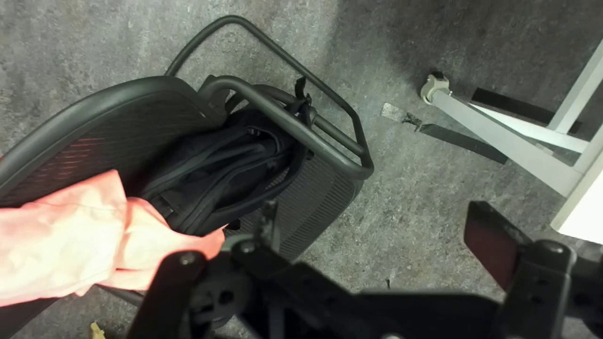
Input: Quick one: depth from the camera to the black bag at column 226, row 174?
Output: The black bag at column 226, row 174 has a depth from the camera of 52.9 centimeters.
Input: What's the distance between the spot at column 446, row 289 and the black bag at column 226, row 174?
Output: distance from the spot at column 446, row 289 to the black bag at column 226, row 174 is roughly 152.7 centimeters
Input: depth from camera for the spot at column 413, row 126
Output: The spot at column 413, row 126 lies at roughly 134.3 centimeters from the camera.
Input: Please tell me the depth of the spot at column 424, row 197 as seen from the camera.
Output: The camera sees the spot at column 424, row 197 at a depth of 147.6 centimeters.
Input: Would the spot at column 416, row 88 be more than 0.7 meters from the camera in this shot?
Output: Yep
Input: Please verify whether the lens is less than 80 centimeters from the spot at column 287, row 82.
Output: Nope
